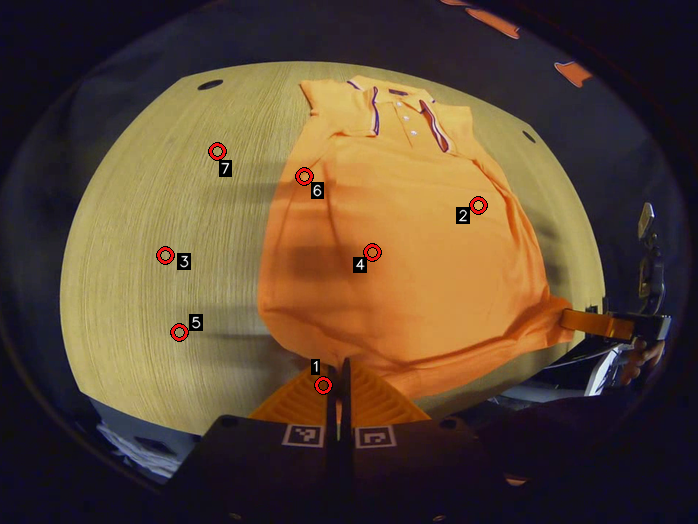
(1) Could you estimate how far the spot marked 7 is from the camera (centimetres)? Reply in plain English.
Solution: The spot marked 7 lies at roughly 24.1 cm from the camera.
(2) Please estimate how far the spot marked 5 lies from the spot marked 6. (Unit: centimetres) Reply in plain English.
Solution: The spot marked 5 and the spot marked 6 sit about 23.6 cm from each other.
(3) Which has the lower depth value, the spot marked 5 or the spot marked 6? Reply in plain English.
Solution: When the spot marked 5 and the spot marked 6 are compared by distance to the camera, the closer is the spot marked 5.
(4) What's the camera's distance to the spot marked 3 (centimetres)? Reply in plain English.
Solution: Seen from the camera, the spot marked 3 lies at a depth of 19.2 cm.
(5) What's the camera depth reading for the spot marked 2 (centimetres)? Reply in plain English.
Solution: From where the picture was taken, the spot marked 2 is about 28.6 cm away.
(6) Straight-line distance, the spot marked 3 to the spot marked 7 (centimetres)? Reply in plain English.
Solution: Straight-line distance, the spot marked 3 to the spot marked 7: 16.8 cm.
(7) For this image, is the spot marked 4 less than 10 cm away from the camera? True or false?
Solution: False
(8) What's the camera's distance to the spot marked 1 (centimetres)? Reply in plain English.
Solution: The spot marked 1 appears at a camera distance of 11.1 cm.
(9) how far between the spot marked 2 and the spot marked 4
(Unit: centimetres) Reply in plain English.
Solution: The distance of the spot marked 2 from the spot marked 4 is about 18.7 cm.
